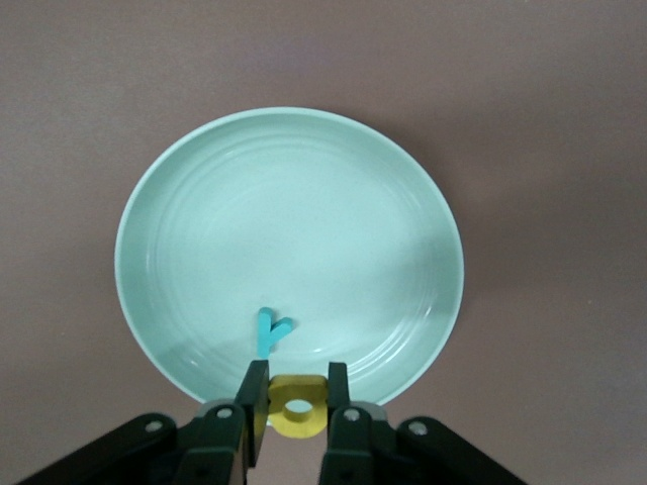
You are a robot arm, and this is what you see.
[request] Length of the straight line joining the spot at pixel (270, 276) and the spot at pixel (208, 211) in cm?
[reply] 5.4 centimeters
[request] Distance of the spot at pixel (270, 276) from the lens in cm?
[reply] 24.4 centimeters
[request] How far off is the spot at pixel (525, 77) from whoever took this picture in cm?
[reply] 20.8 centimeters
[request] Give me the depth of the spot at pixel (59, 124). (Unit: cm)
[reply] 22.1 centimeters
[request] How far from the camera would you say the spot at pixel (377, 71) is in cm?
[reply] 20.9 centimeters
